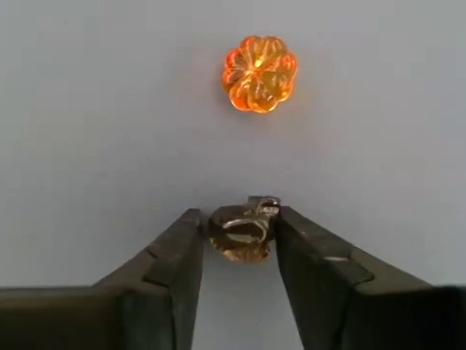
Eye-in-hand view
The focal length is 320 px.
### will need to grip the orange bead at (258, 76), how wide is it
It's about 2.1 cm across.

